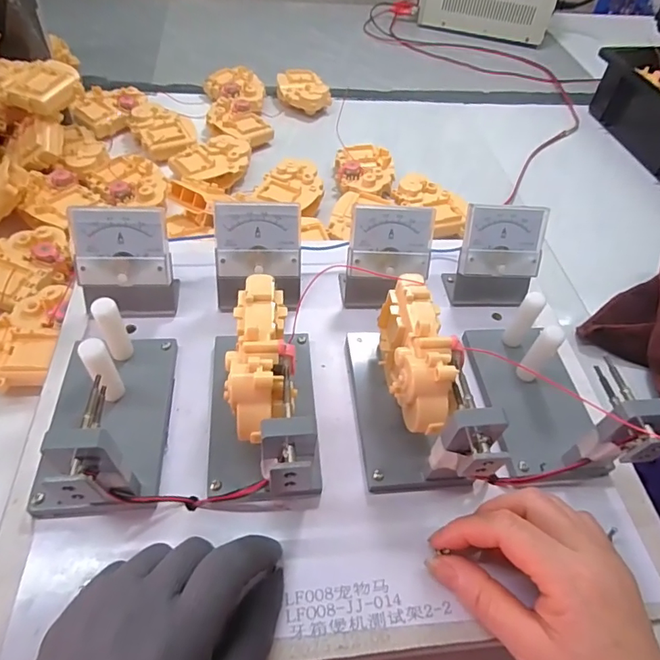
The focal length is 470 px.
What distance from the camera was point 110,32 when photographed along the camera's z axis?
800 mm

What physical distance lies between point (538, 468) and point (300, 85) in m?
0.615

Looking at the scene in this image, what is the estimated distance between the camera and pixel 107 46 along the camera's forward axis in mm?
770

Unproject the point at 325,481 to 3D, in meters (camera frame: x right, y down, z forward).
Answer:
(-0.003, 0.095, 0.298)

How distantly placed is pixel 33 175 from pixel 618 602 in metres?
0.598

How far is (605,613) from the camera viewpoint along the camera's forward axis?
22.0 cm

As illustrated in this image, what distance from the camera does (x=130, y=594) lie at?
21.7 centimetres

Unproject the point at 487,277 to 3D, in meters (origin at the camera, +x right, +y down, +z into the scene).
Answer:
(0.131, -0.043, 0.393)

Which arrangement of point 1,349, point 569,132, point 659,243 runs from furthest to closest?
point 569,132, point 659,243, point 1,349

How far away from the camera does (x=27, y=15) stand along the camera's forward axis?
0.494 meters

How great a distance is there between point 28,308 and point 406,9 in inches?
37.39

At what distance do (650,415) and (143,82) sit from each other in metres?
0.776

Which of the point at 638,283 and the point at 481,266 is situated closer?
the point at 481,266

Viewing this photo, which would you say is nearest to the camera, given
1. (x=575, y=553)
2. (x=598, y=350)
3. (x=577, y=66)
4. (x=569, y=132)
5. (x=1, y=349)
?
(x=575, y=553)

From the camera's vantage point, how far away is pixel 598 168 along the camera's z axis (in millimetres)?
697

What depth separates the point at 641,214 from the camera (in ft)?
2.084

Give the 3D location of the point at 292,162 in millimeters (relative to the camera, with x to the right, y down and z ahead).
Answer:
(-44, -198, 560)

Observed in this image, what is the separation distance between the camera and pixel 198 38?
0.815 meters

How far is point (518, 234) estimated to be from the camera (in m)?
0.378

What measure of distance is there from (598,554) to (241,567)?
0.599 ft

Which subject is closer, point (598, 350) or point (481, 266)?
point (481, 266)

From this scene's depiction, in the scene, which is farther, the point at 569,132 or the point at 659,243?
the point at 569,132

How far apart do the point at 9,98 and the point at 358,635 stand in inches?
22.94
